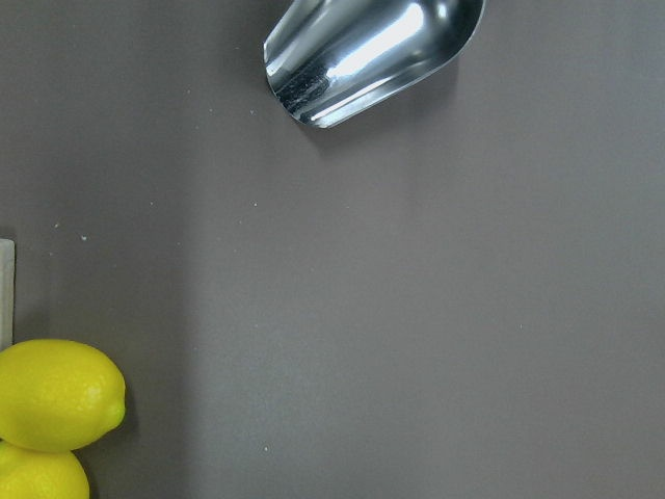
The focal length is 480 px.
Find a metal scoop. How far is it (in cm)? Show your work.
Pixel: (338, 56)
Edge pixels: (265, 63), (446, 63)
Size in pixels = 446 - 265 = 181 px
Physical size: about 11.6 cm
Distance from the camera = focal length * physical size / size in pixels = 480 * 11.6 / 181 = 30.8 cm
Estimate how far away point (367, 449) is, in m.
0.362
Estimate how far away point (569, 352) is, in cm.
36.8
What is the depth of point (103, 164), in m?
0.326
